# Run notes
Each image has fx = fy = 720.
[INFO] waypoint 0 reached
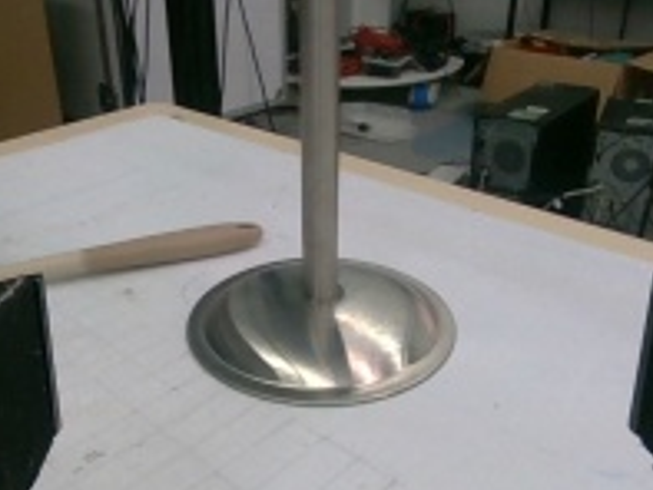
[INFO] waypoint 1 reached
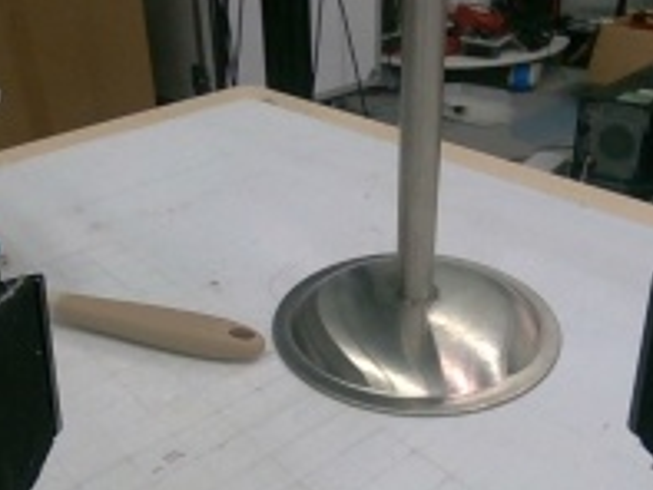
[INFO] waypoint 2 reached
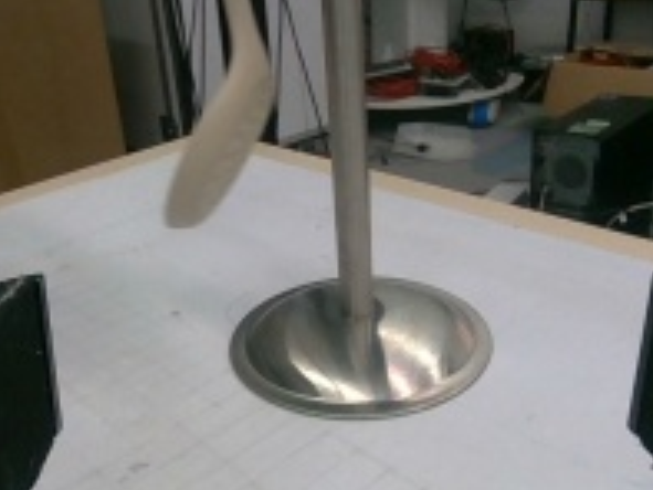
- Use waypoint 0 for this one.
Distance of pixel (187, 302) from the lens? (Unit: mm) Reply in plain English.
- 426 mm or so.
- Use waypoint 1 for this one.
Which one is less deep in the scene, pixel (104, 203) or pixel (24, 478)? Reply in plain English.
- Closer: pixel (24, 478)
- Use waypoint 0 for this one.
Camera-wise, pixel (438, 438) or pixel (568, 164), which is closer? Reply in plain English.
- Looks like pixel (438, 438).
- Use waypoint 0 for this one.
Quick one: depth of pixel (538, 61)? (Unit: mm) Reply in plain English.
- 2714 mm or so.
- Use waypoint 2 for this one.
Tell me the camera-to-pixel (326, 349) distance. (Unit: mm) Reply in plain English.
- Approximately 393 mm.
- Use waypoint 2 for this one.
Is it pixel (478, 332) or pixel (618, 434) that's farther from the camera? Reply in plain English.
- Pixel (478, 332) is farther.
